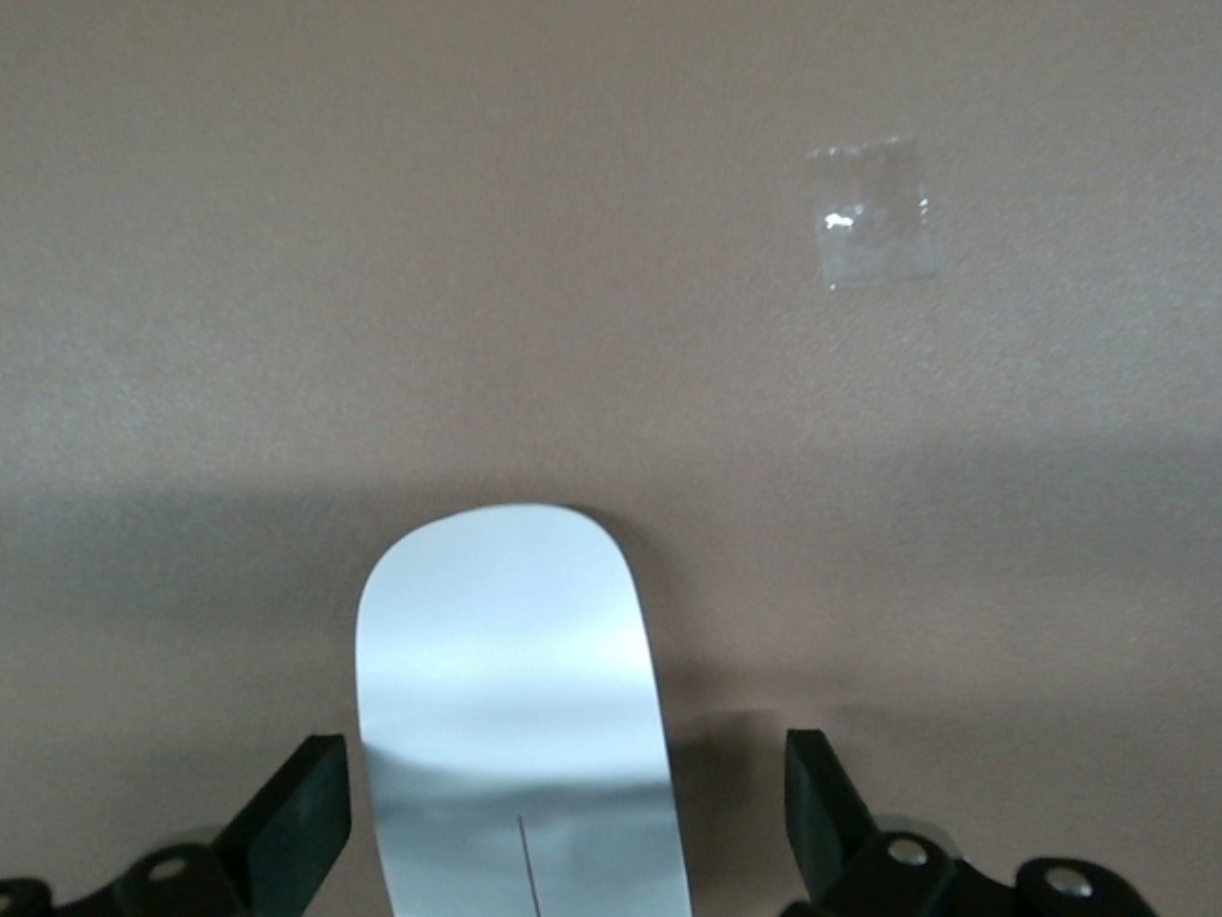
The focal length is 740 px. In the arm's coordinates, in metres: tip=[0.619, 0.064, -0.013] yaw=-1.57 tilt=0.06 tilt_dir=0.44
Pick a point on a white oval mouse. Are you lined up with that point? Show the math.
White oval mouse: at (516, 744)
Going straight down, the gripper lands at: (570, 746)
Error right in the picture ≈ -0.009 m
Error up in the picture ≈ 0.009 m
Picture right, in the arm's axes = (cos(yaw), sin(yaw)) = (cos(-1.57), sin(-1.57)) = (0.001, -1.000)
Picture up, in the arm's axes = (-sin(yaw), cos(yaw)) = (1.000, 0.001)
Move = error right · picture right + error up · picture up = -0.009 · (0.001, -1.000) + 0.009 · (1.000, 0.001) = (0.009, 0.009) m
New position = tip + move = (0.619, 0.064) + (0.009, 0.009) = (0.628, 0.073) m
Length of the move = √(0.009² + 0.009²) = 0.013 m
Lined up (within 0.02 m)? 0.013 < 0.02, so yes
